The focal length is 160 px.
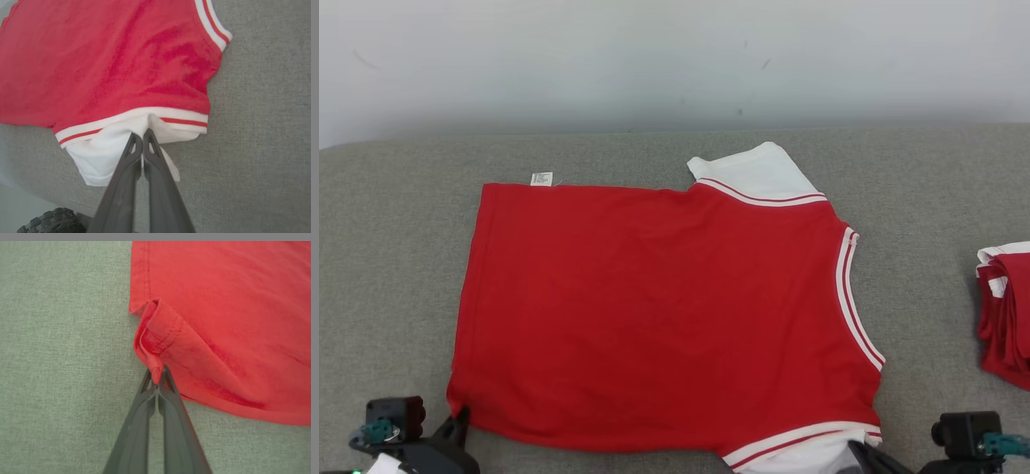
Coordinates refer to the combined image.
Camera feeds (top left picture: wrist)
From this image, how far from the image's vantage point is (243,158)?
12.1 centimetres

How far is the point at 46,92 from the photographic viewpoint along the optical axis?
19.4cm

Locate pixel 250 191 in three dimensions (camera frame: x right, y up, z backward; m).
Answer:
(0.070, -0.055, -0.119)

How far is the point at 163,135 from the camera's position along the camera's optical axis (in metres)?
0.123

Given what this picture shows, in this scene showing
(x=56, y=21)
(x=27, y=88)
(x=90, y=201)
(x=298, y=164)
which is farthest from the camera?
(x=56, y=21)

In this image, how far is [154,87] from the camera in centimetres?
13.3

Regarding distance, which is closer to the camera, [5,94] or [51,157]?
[51,157]

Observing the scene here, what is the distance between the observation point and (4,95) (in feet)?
0.739

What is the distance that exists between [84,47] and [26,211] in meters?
0.755

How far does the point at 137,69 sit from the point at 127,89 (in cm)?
2.0

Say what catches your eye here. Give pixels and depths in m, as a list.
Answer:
- white sleeve (95, 161): 0.133 m

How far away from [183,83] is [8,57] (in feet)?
1.027

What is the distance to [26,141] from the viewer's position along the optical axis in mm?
202

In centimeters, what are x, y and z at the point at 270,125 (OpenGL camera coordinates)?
(8.3, -0.6, -11.8)

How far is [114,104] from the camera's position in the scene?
0.148 meters

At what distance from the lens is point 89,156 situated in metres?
0.135

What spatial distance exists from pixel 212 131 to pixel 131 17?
139 millimetres

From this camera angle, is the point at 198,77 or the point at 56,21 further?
the point at 56,21
